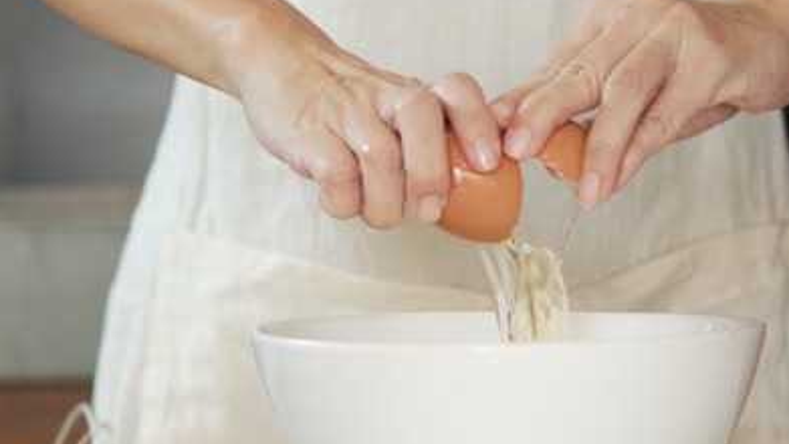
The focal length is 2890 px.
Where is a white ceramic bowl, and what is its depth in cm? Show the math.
Position in the image: (509, 422)
Edge pixels: (279, 422), (731, 426)
Size in the image = sqrt((731 - 279)**2 + (426 - 422)**2) = 452 px
Actual size ~ 17.0 cm
Distance = focal length * actual size / size in the image = 2890 * 17.0 / 452 = 108.7 cm
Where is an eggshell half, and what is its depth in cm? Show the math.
Position in the image: (481, 198)
Edge pixels: (448, 132), (495, 241)
Size in the image = sqrt((495 - 448)**2 + (241 - 132)**2) = 119 px
Actual size ~ 4.8 cm
Distance = focal length * actual size / size in the image = 2890 * 4.8 / 119 = 116.6 cm
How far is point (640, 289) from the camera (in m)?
1.542
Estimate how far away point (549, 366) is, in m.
1.070
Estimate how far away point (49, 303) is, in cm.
208.1
